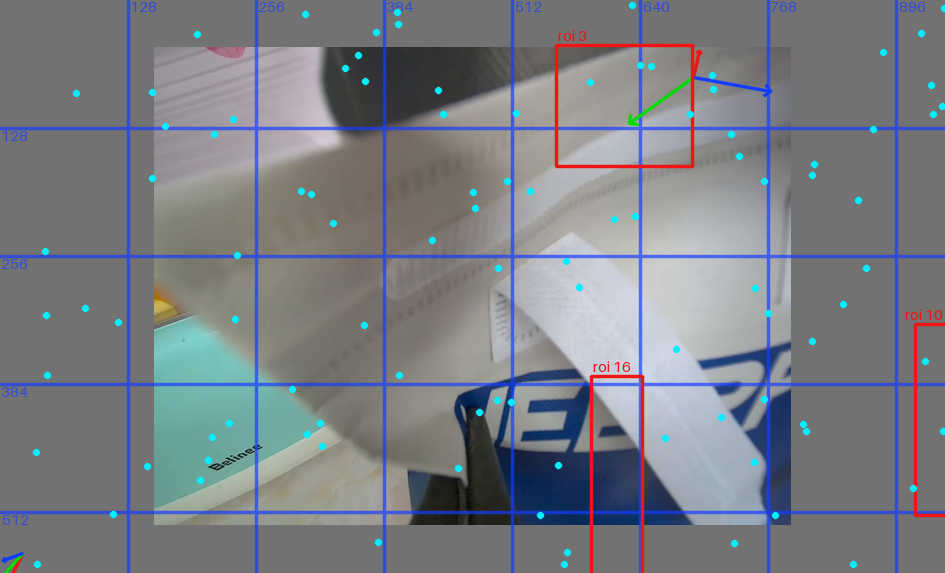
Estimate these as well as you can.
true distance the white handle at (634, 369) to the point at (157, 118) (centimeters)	48
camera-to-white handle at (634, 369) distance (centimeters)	7
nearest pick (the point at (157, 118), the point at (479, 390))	point at (479, 390)
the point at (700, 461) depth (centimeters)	8
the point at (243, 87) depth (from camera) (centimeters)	27
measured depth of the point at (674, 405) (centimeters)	8
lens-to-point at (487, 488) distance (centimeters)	6
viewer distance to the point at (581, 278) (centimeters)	7
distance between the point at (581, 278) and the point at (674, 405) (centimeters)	4
